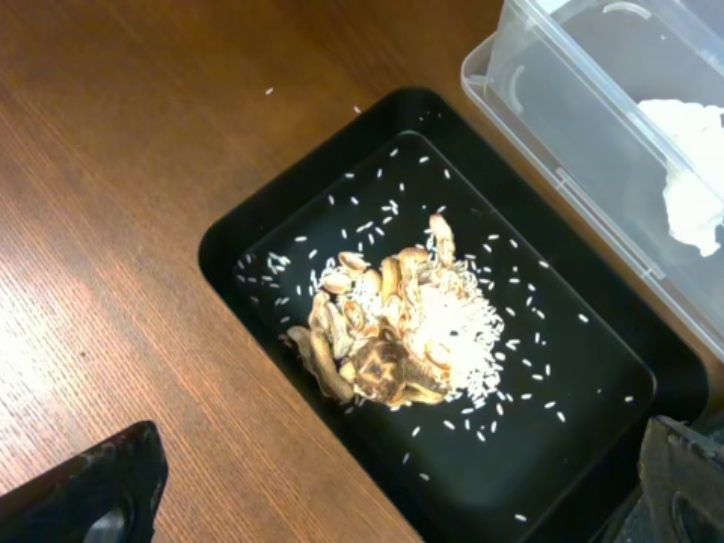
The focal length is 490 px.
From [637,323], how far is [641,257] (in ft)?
0.18

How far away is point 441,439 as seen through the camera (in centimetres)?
30.1

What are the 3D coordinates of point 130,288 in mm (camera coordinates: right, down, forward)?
(-150, 11, 333)

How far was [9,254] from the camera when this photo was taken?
1.119 feet

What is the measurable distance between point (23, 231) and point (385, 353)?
0.26 m

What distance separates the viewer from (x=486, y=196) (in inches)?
13.37

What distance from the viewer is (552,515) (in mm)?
288

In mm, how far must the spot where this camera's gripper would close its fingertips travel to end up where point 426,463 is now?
222

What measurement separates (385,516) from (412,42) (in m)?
0.34

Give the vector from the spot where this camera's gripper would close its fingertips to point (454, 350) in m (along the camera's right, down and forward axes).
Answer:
(0.052, 0.017, 0.214)

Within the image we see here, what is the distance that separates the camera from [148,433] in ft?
0.31

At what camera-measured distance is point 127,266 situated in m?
0.34

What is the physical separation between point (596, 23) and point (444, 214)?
0.688ft

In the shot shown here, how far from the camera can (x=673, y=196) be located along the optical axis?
261 millimetres

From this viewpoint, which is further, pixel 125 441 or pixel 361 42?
pixel 361 42

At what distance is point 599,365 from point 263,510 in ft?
0.75

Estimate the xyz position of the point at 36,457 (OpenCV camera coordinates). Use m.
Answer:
(-0.192, 0.111, 0.307)

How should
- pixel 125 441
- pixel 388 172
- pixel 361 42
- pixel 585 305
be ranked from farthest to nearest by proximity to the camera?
pixel 361 42 → pixel 388 172 → pixel 585 305 → pixel 125 441

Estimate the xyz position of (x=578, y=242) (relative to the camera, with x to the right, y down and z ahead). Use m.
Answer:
(0.138, -0.019, 0.300)

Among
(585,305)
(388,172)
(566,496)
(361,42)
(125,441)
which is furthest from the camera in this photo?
(361,42)

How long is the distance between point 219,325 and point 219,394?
0.04 m

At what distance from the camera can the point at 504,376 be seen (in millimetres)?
310

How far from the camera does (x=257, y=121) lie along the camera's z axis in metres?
0.36

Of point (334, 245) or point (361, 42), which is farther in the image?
point (361, 42)

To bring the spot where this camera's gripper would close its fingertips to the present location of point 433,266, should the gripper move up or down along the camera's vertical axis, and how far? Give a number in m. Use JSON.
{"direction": "up", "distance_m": 0.037}

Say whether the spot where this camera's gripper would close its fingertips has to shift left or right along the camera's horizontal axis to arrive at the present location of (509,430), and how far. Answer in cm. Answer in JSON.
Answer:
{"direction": "right", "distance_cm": 8.5}

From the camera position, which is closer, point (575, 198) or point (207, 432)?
point (207, 432)
